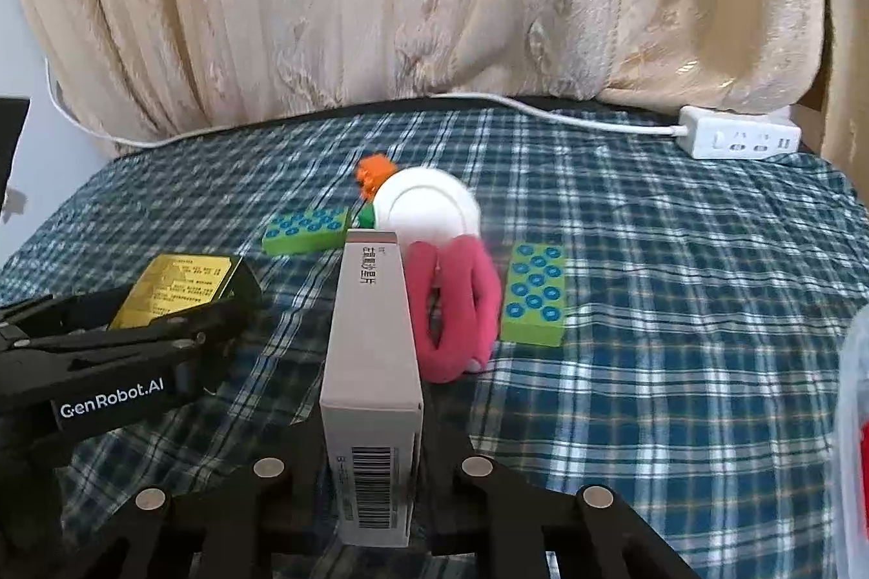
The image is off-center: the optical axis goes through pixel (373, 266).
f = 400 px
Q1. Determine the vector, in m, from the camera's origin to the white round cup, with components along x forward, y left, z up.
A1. (0.198, -0.025, 0.040)

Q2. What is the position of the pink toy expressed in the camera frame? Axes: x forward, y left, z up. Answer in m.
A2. (0.174, -0.035, -0.011)

